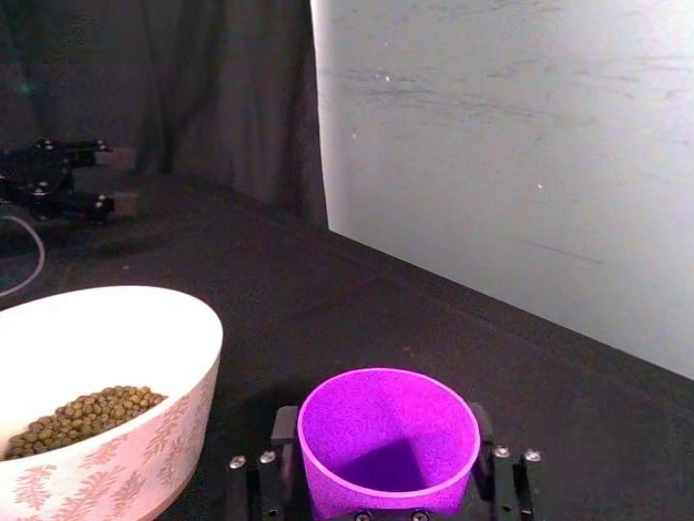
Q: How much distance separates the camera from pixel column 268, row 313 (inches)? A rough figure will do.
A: About 16 inches
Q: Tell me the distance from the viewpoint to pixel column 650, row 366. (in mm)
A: About 321 millimetres
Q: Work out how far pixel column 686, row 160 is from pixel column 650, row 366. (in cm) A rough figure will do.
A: About 33 centimetres
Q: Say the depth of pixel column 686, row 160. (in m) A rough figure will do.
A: About 0.51 metres
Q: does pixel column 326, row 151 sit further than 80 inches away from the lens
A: No
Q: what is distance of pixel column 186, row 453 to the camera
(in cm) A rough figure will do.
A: About 20 centimetres
